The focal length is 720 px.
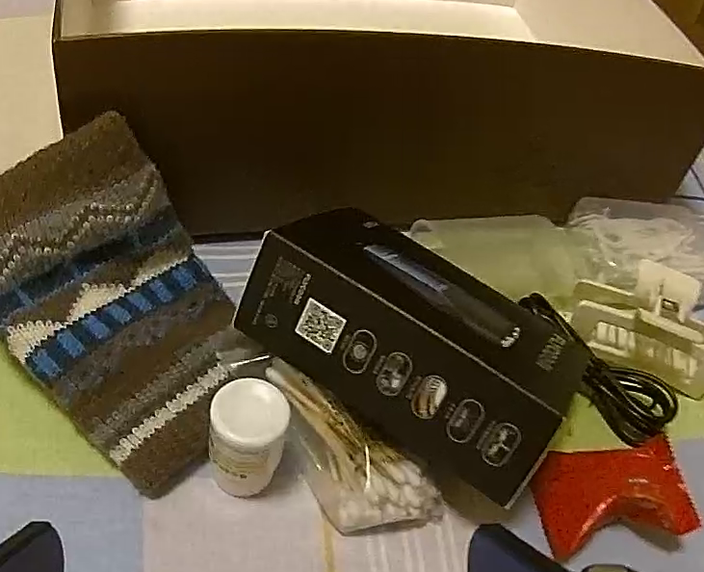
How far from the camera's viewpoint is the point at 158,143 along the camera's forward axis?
28.9 centimetres

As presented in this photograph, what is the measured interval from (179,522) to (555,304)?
0.21 meters

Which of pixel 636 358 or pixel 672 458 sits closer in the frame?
pixel 672 458

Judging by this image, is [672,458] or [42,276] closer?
[42,276]

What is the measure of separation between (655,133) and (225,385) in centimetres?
26.9

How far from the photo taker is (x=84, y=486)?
9.91 inches

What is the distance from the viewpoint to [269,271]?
27.5 cm

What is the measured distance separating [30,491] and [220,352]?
0.09m

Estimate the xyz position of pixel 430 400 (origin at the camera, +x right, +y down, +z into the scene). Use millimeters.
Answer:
(29, 41, 257)

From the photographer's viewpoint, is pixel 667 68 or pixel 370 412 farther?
pixel 667 68

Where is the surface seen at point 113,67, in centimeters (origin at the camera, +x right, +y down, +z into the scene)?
(-8.9, -8.5, 25.5)

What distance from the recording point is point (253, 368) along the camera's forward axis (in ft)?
0.92

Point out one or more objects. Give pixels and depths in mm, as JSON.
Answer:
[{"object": "black carton", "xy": [414, 354], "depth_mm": 257}, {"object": "knitted pouch", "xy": [93, 296], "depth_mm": 274}, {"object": "small white bottle", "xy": [247, 434], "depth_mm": 241}, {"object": "brown box", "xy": [380, 122], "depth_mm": 316}]

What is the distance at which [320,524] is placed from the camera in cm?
26.1

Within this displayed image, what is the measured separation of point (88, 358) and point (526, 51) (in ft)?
0.74

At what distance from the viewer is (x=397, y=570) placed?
25.5cm

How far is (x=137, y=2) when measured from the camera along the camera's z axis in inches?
18.52

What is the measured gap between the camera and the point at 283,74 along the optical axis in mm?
281
